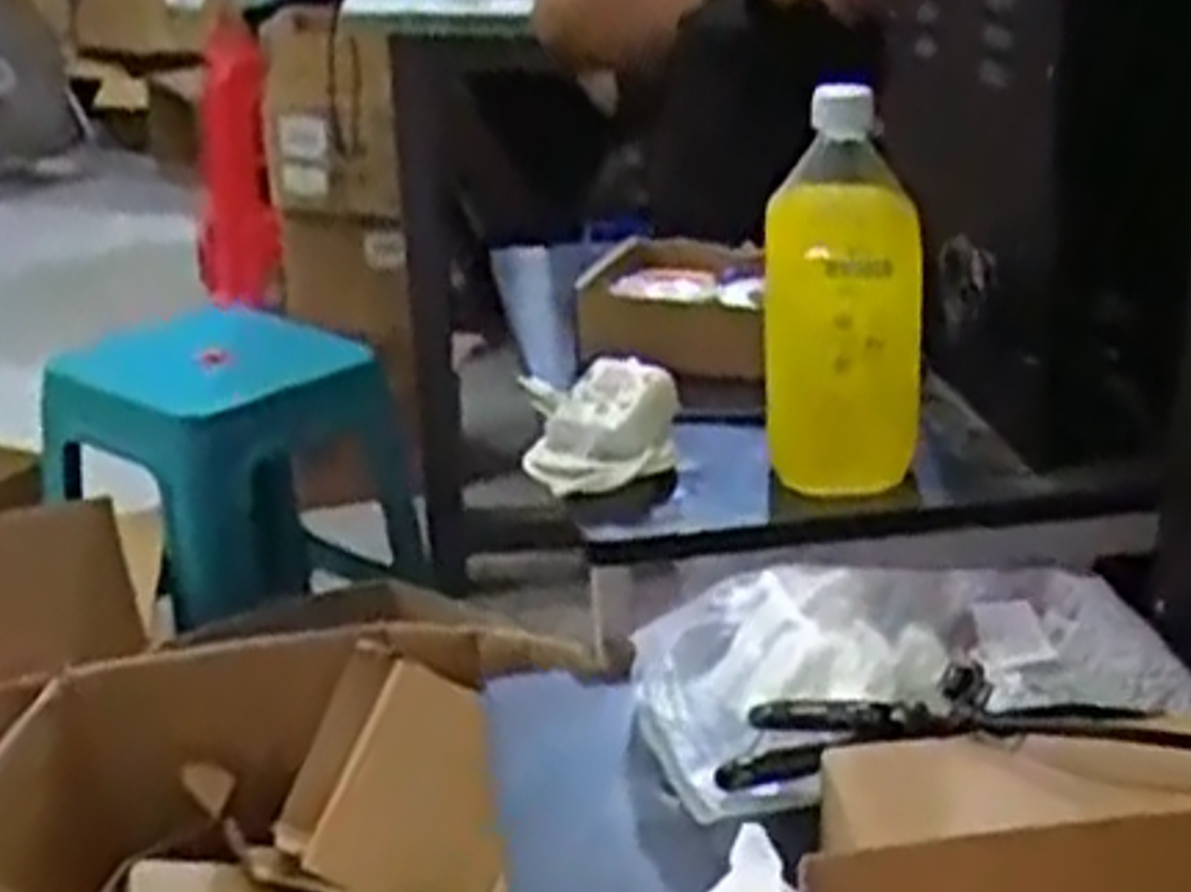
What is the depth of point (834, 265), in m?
0.832
